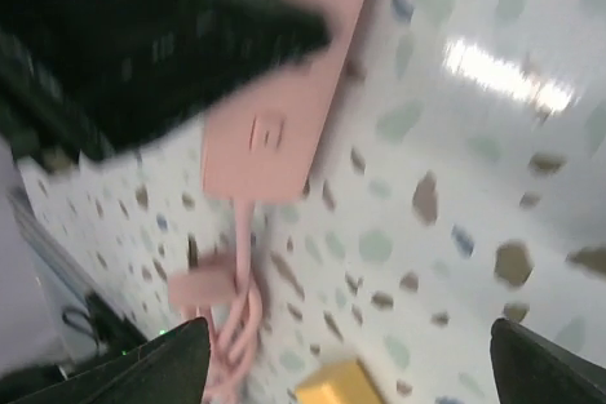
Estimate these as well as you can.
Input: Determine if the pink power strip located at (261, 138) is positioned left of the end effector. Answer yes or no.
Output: yes
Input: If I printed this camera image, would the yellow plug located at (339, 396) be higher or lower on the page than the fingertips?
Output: lower
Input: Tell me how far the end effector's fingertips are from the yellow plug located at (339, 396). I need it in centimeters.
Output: 12 centimeters
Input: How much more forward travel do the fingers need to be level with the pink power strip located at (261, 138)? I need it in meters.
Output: 0.08 meters
